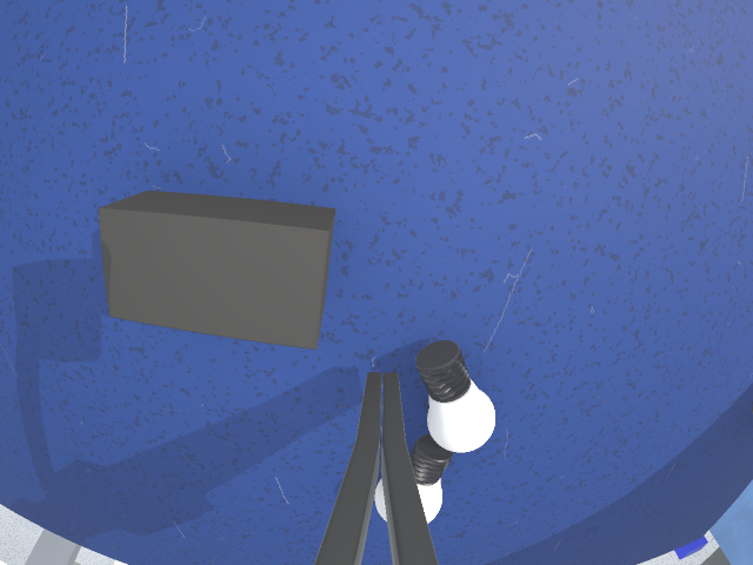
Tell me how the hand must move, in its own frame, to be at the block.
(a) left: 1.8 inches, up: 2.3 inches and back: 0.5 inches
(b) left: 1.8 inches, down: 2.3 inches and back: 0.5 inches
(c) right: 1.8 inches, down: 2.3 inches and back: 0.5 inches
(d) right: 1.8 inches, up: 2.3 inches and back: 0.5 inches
a
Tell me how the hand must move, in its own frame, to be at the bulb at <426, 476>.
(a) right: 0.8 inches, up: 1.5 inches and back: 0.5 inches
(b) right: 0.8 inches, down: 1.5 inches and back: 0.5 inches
b
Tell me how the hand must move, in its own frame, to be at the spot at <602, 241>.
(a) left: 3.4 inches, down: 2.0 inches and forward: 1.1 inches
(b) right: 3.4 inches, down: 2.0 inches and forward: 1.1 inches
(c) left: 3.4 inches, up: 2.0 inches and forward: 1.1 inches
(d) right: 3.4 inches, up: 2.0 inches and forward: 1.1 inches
d
